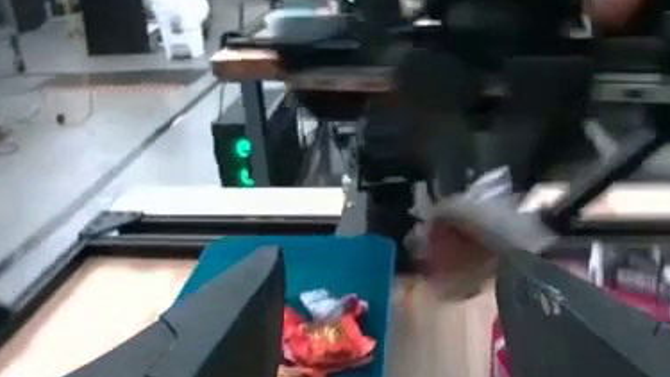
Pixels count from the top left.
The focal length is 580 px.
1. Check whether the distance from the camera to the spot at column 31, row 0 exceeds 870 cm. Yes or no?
No.
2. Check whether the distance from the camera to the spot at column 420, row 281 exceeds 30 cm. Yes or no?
Yes.
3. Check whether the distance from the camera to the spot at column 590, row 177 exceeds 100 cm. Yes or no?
No.
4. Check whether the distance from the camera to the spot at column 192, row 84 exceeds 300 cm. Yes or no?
Yes.
